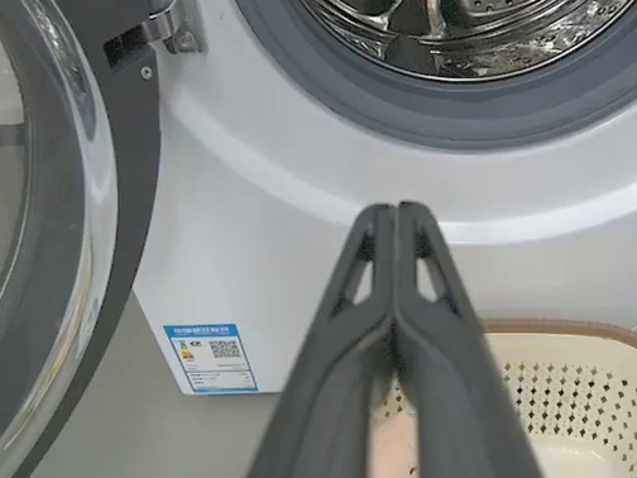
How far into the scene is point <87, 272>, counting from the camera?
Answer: Roughly 0.293 m
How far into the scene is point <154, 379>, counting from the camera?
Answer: Roughly 0.748 m
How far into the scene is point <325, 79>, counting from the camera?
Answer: Roughly 0.431 m
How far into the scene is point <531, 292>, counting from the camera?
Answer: Roughly 0.523 m
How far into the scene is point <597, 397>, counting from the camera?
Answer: Roughly 0.550 m
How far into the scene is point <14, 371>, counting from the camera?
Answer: Roughly 0.307 m
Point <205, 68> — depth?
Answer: Roughly 0.435 m
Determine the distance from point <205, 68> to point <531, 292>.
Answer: Roughly 0.322 m
